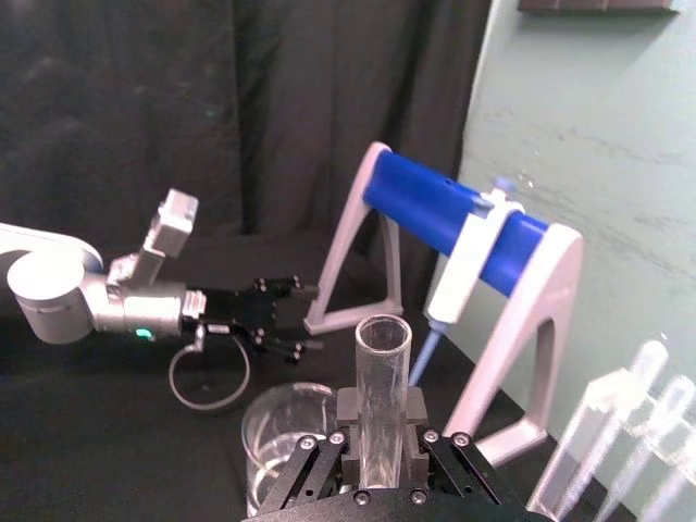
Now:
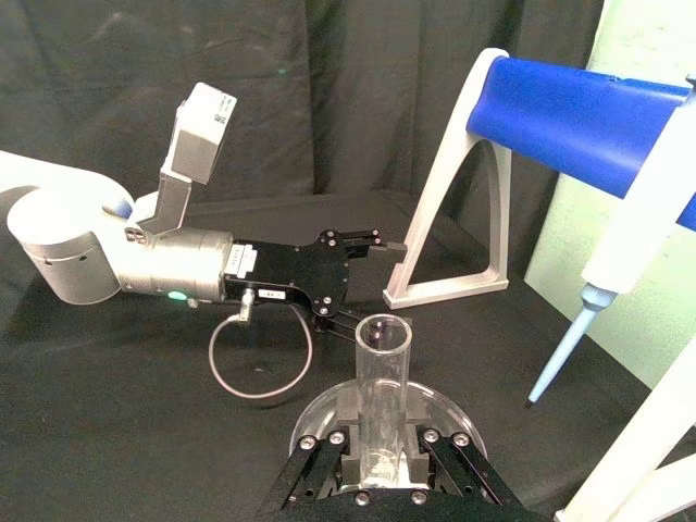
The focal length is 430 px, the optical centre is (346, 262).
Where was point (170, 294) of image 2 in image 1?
[138, 332]
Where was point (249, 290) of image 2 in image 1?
[201, 327]
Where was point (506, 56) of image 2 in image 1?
[388, 149]
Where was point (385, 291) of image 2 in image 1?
[305, 320]
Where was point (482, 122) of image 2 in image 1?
[372, 196]
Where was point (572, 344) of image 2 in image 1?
[426, 355]
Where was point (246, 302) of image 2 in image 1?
[199, 336]
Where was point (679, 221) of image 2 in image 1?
[480, 277]
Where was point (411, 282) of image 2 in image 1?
[327, 311]
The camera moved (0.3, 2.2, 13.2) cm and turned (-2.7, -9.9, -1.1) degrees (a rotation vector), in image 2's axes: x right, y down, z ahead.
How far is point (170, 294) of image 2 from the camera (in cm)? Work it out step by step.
Same point in image 1: (138, 332)
Lens distortion: small
With the camera's turn undone = (138, 332) rotated by (2.7, 9.9, 1.1) degrees = (223, 304)
Disparity in x = 223 - 170 = 53 px
Pixels from centre = 223 - 346 = -123 px
Depth = (focal length * move right - pixels from centre * move ahead) / disparity = (430 * 0.3 - (-123) * 13.2) / 53 = (129 - (-1623.6)) / 53 = 1752.6 / 53 = 33.1 cm
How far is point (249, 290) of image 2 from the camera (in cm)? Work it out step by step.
Same point in image 1: (201, 327)
Lens distortion: small
With the camera's turn undone = (201, 327) rotated by (2.7, 9.9, 1.1) degrees = (280, 302)
Disparity in x = 280 - 249 = 31 px
Pixels from centre = 280 - 346 = -66 px
Depth = (focal length * move right - pixels from centre * move ahead) / disparity = (430 * 0.3 - (-66) * 13.2) / 31 = (129 - (-871.2)) / 31 = 1000.2 / 31 = 32.3 cm
